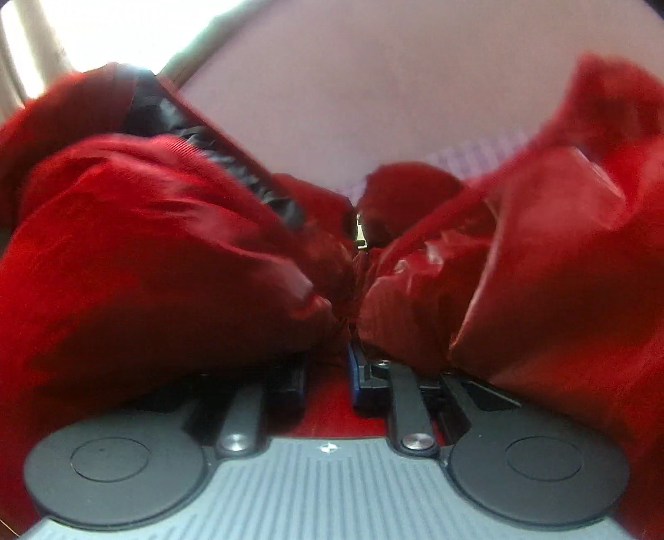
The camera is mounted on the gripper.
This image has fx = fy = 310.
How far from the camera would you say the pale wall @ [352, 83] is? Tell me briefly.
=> Seen from the camera, the pale wall @ [352, 83] lies at a depth of 35.6 cm.
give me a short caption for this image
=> Gripper up against shiny red fabric
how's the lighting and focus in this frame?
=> Dim foreground, bright backlight, slightly soft
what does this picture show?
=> A gripper with dark grey and black parts is up against bunched, shiny red fabric with a small metallic zipper pull, with a pale surface behind and bright light at the upper left.
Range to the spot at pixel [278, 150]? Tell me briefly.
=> In this image, the depth of the spot at pixel [278, 150] is roughly 48.3 cm.
